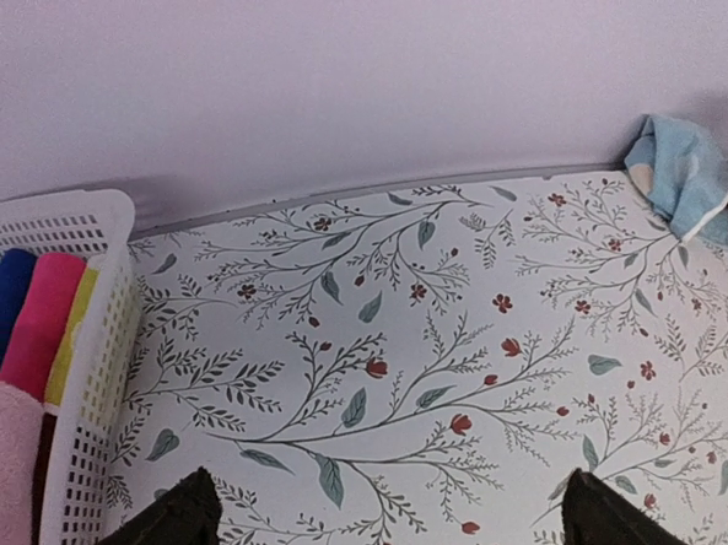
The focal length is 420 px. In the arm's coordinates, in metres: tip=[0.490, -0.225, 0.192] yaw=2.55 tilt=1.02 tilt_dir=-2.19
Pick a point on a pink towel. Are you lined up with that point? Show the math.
Pink towel: at (39, 325)
Spot straight below the gripper: (379, 518)
Error right in the image ≈ -0.253 m
Error up in the image ≈ 0.097 m
Image right, in the arm's axes = (cos(yaw), sin(yaw)) = (cos(2.55), sin(2.55)) = (-0.830, 0.558)
Image up, in the arm's axes = (-sin(yaw), cos(yaw)) = (-0.558, -0.830)
Move = error right * image right + error up * image up = -0.253 * (-0.830, 0.558) + 0.097 * (-0.558, -0.830) = (0.156, -0.222) m
Target = tip + move = (0.490, -0.225) + (0.156, -0.222) = (0.646, -0.447) m
Distance to move = sqrt(0.156^2 + (-0.222)^2) = 0.271 m
Lined up (within 0.02 m)? 0.271 >= 0.02, so no
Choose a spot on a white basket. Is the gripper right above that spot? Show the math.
White basket: at (82, 224)
Spot straight below the gripper: (379, 518)
Error right in the image ≈ -0.238 m
Error up in the image ≈ 0.181 m
Image right, in the arm's axes = (cos(yaw), sin(yaw)) = (cos(2.55), sin(2.55)) = (-0.830, 0.558)
Image up, in the arm's axes = (-sin(yaw), cos(yaw)) = (-0.558, -0.830)
Move = error right * image right + error up * image up = -0.238 * (-0.830, 0.558) + 0.181 * (-0.558, -0.830) = (0.097, -0.283) m
Target = tip + move = (0.490, -0.225) + (0.097, -0.283) = (0.587, -0.508) m
Distance to move = sqrt(0.097^2 + (-0.283)^2) = 0.299 m
Lined up (within 0.02 m)? 0.299 >= 0.02, so no
